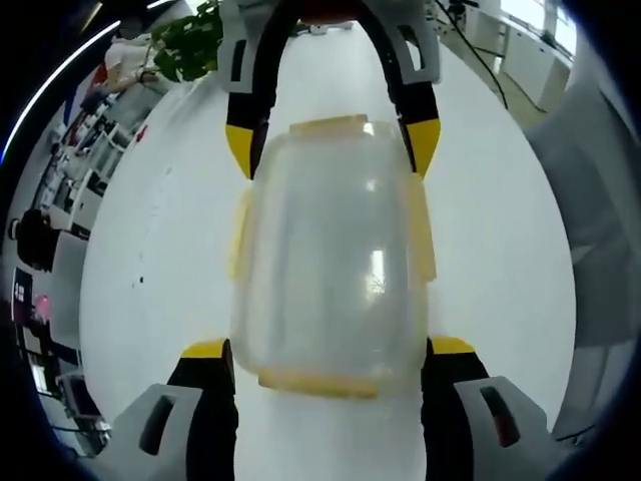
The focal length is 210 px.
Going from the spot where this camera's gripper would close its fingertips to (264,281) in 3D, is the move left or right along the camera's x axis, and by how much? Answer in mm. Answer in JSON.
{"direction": "left", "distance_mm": 41}

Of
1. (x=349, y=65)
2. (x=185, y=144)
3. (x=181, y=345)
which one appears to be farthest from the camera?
(x=185, y=144)

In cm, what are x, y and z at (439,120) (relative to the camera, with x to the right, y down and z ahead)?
(6.7, -7.1, 9.7)

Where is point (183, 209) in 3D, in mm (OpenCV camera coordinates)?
(-205, -45, 256)

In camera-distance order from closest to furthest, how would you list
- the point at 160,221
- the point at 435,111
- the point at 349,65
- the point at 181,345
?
the point at 435,111 < the point at 181,345 < the point at 160,221 < the point at 349,65

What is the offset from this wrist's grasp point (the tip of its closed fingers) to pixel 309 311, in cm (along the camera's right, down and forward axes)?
(-0.8, -0.5, 0.8)

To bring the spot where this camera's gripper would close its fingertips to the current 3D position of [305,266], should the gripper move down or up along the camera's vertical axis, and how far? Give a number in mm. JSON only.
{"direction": "up", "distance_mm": 33}

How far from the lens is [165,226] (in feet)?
0.840

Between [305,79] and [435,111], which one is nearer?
[435,111]

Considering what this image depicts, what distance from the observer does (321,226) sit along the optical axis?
151 mm

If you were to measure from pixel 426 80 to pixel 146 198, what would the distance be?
18.51 inches

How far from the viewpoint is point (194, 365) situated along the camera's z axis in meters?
0.069

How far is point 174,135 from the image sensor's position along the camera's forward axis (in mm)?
370

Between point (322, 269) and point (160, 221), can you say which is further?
point (160, 221)

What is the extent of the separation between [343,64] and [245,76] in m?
0.336

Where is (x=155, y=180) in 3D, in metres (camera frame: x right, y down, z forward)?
(-0.347, -0.123, 0.318)

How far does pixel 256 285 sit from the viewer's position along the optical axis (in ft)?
0.485

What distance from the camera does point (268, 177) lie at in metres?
0.176

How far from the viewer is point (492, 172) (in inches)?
6.89

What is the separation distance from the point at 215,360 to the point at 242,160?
0.126m

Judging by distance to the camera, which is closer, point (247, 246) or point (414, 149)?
point (414, 149)

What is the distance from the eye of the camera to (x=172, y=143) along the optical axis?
13.95 inches

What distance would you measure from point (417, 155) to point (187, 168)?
13.63 inches

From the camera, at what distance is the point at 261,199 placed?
0.560 feet

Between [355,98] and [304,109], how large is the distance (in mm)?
75

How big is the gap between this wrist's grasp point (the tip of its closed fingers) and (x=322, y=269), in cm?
3.6

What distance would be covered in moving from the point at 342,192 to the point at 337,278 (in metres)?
0.063
